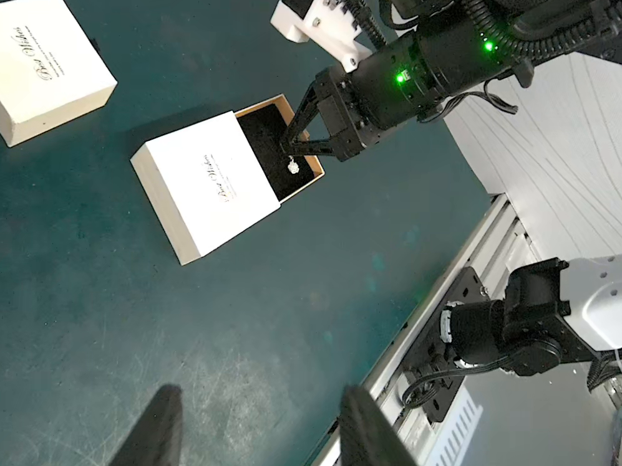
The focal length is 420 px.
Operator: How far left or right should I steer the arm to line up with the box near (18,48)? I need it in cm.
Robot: The left/right displacement of the box near (18,48) relative to the tool tip is 16.4 cm left.
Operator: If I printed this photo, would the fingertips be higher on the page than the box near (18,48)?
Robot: No.
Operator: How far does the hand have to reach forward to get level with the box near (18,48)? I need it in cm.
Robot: Only counting the approach direction, the box near (18,48) is forward of the fingertip plane by 22.2 cm.
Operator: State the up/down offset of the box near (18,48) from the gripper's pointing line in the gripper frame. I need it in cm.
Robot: To line the gripper up with the box near (18,48) in its own frame, it must move 3.2 cm up.
